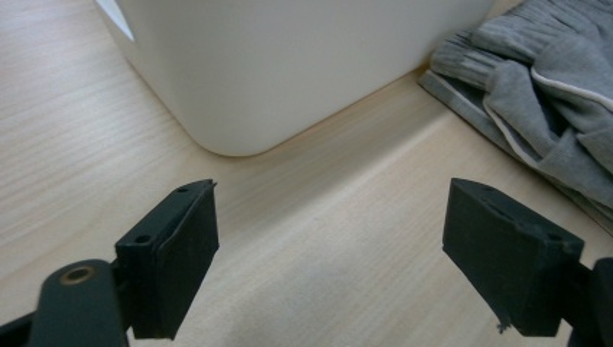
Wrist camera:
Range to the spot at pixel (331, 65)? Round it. 15 centimeters
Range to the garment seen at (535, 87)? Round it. 18 centimeters
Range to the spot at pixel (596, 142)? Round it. 16 centimeters
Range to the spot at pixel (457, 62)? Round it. 20 centimeters
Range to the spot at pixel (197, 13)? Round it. 10 centimeters
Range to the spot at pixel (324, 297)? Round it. 13 centimeters
